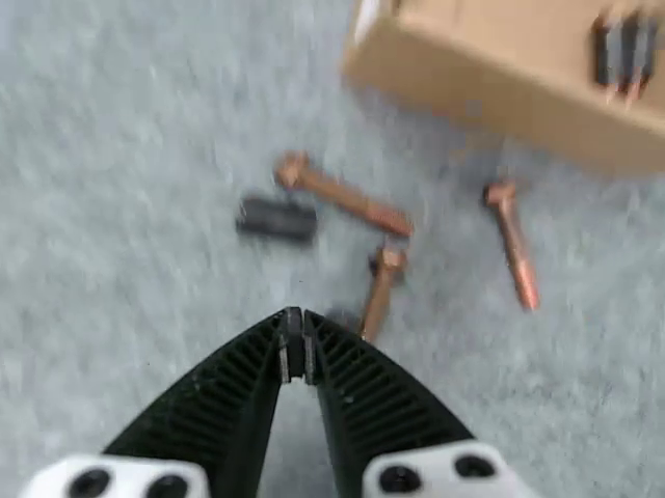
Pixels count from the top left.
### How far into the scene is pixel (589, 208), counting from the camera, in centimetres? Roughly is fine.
roughly 26 cm

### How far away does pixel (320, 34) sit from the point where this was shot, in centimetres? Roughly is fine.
roughly 22 cm

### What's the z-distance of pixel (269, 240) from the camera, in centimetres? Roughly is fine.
roughly 22 cm

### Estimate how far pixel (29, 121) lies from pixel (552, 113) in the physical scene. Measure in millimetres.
roughly 224 mm

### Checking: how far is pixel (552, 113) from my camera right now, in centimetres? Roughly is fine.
roughly 21 cm

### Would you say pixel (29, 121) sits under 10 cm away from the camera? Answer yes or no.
no

